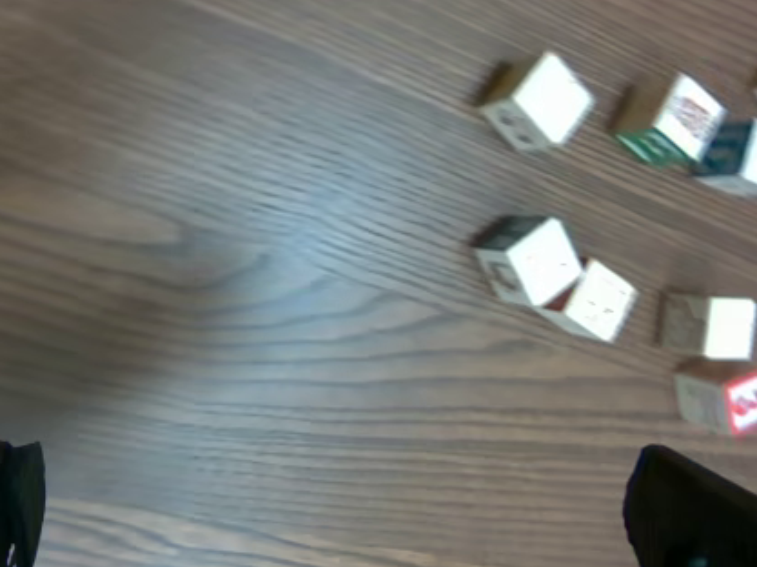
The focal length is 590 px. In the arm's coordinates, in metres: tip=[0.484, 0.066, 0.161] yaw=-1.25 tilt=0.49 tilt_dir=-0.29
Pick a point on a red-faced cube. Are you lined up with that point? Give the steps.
Red-faced cube: pixel (723, 387)
Going straight down, the gripper lands at: (198, 324)
Error right in the picture ~ 0.265 m
Error up in the picture ~ -0.037 m
Picture right, in the arm's axes = (cos(yaw), sin(yaw)) = (cos(-1.25), sin(-1.25)) = (0.315, -0.949)
Picture up, in the arm's axes = (-sin(yaw), cos(yaw)) = (0.949, 0.315)
Move = error right * picture right + error up * picture up = 0.265 * (0.315, -0.949) + (-0.037) * (0.949, 0.315) = (0.048, -0.263) m
Target = tip + move = (0.484, 0.066) + (0.048, -0.263) = (0.532, -0.197) m
Length of the move = sqrt(0.048**2 + (-0.263)**2) = 0.267 m
Lined up (within 0.02 m)? 0.267 >= 0.02, so no
